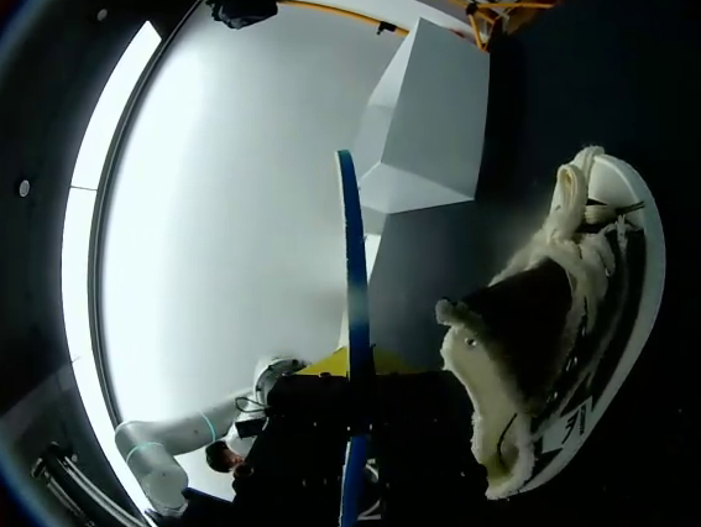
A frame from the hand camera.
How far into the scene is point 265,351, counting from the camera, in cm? 149.7
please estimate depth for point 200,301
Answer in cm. 138.3
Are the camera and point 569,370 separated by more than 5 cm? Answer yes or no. Yes
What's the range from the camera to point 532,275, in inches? 4.2
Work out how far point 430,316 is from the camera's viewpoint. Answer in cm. 36.6
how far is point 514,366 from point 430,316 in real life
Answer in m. 0.294
